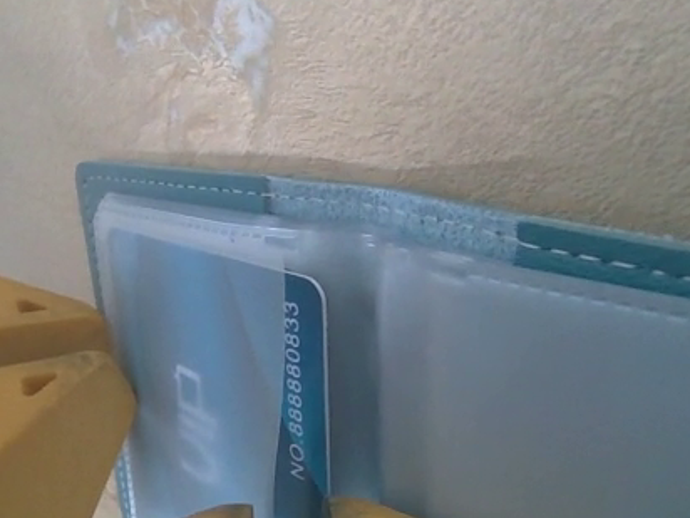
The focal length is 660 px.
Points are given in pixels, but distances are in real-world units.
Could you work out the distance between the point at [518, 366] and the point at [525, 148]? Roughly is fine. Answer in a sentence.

The direct distance between the point at [518, 366] and the point at [525, 148] works out to 1 inch.

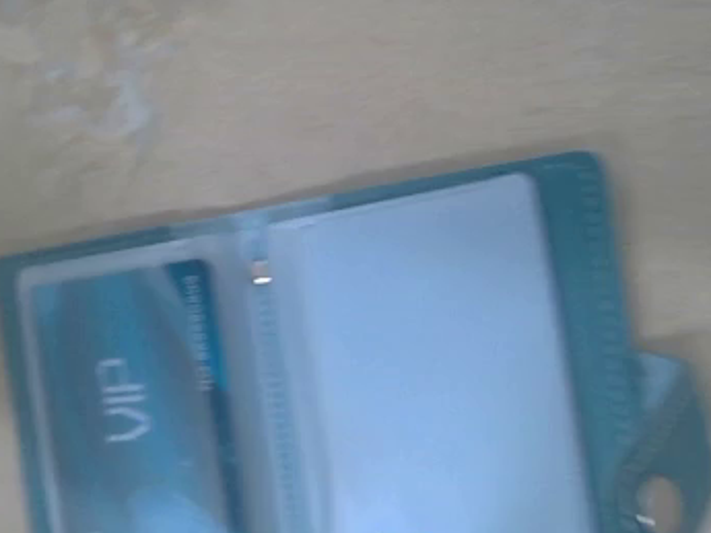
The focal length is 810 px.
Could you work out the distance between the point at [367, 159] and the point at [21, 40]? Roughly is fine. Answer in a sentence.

The direct distance between the point at [367, 159] and the point at [21, 40] works out to 4 inches.

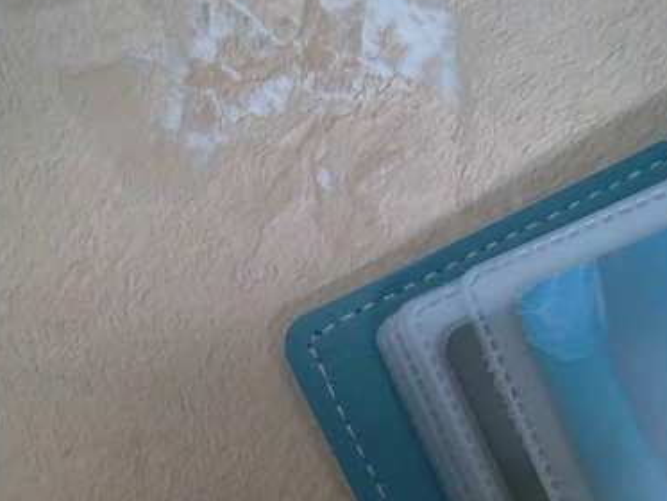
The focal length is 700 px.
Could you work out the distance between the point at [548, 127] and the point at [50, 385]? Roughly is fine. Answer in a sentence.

The direct distance between the point at [548, 127] and the point at [50, 385] works out to 3 inches.

